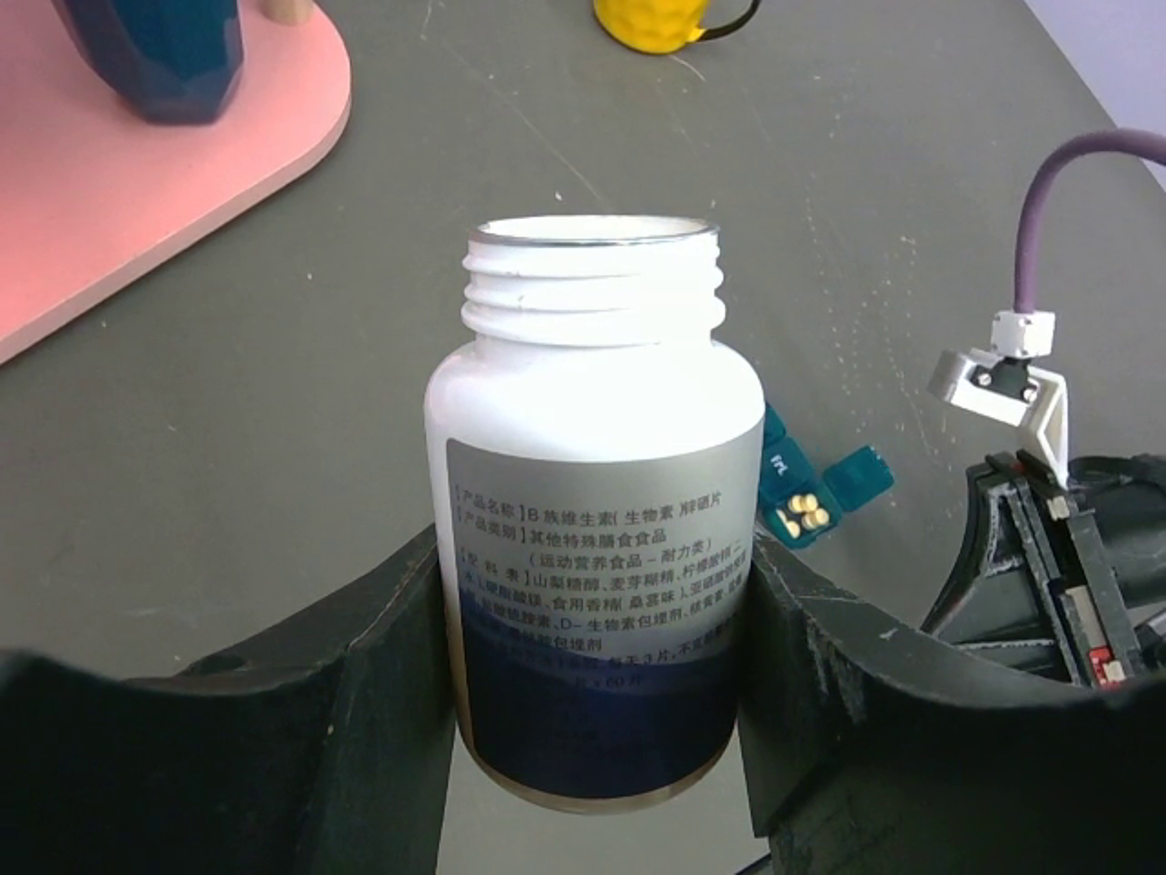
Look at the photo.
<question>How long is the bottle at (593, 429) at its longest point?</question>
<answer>0.089 m</answer>
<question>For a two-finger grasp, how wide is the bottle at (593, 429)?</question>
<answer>0.046 m</answer>
